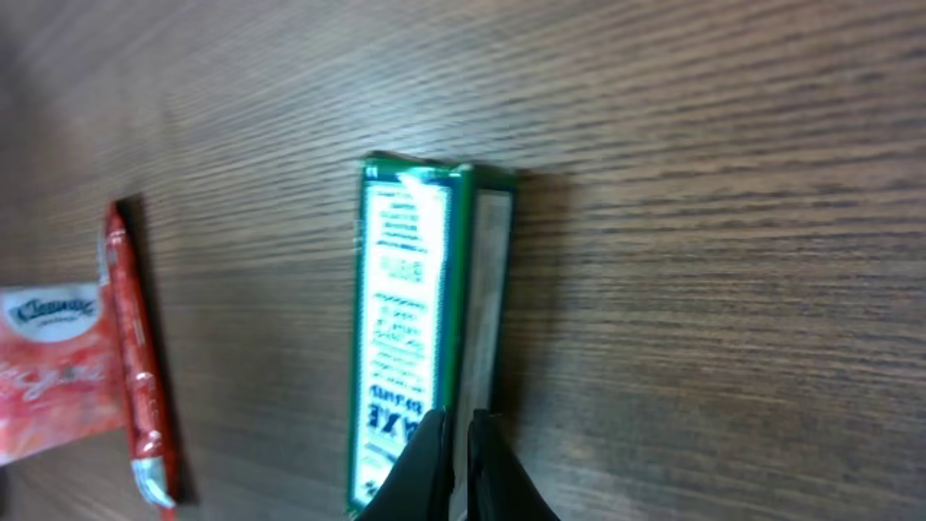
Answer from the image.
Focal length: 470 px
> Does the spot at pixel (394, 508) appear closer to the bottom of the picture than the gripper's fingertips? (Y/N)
Y
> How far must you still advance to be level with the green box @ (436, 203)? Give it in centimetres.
2.3 cm
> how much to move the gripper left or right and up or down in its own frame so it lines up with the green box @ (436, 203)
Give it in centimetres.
0.5 cm left; 4.1 cm up
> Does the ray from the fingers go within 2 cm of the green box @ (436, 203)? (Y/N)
N
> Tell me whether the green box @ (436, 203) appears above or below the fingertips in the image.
above
